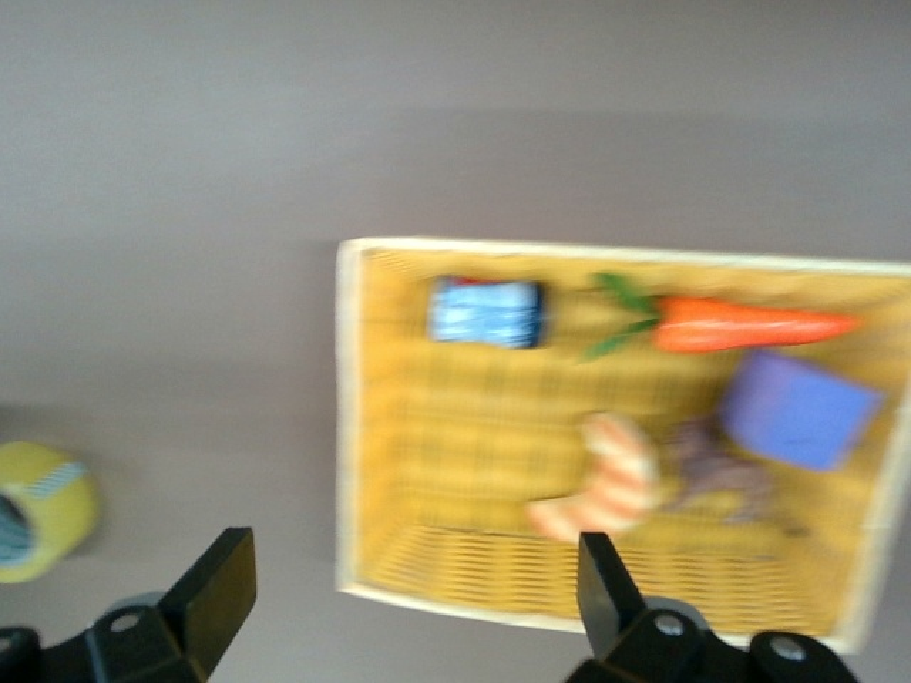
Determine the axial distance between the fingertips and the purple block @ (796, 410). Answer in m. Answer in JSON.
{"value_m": 0.20}
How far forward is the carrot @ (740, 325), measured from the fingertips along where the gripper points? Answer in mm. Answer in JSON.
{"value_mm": 223}
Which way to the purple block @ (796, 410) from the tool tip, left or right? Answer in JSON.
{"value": "right"}
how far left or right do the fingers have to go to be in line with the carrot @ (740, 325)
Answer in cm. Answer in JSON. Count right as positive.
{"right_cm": 21}
